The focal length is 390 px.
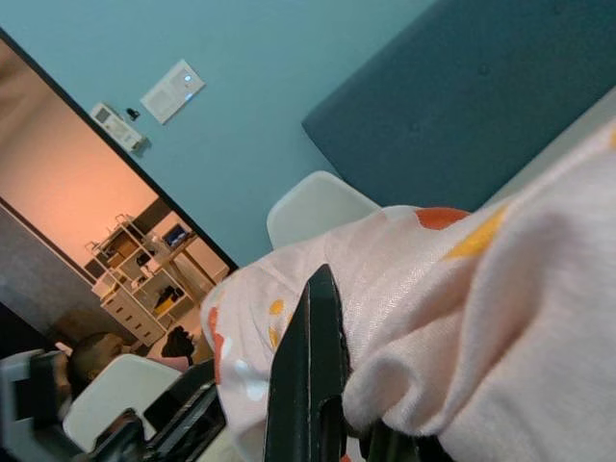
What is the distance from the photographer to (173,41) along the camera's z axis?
3.186ft

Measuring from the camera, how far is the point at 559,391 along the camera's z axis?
0.166 ft

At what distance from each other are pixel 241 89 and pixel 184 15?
219 mm

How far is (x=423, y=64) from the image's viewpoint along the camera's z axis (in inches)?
35.98

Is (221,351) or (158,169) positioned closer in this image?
(221,351)

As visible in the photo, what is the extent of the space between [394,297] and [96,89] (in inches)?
44.72

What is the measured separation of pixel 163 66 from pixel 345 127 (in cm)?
48.4

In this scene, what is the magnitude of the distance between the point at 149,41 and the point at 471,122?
816mm

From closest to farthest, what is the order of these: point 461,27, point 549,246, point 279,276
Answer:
point 549,246 < point 279,276 < point 461,27

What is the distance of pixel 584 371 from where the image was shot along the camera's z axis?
0.163 ft

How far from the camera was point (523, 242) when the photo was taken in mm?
63

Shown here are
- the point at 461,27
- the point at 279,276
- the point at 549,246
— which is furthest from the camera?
the point at 461,27

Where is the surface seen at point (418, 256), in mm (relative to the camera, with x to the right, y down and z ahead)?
(22, 7, 79)

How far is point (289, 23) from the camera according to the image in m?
0.956

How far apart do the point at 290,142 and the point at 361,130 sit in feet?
0.618

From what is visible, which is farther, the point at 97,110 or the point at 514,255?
the point at 97,110

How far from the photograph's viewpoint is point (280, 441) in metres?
0.063

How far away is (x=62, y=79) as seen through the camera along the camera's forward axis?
997mm

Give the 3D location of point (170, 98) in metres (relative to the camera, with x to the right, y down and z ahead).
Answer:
(-0.350, -0.321, 1.004)

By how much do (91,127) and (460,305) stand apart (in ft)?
3.832

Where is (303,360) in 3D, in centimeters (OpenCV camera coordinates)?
(-0.1, 2.6, 7.5)

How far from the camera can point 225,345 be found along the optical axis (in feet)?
0.473

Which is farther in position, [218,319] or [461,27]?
[461,27]
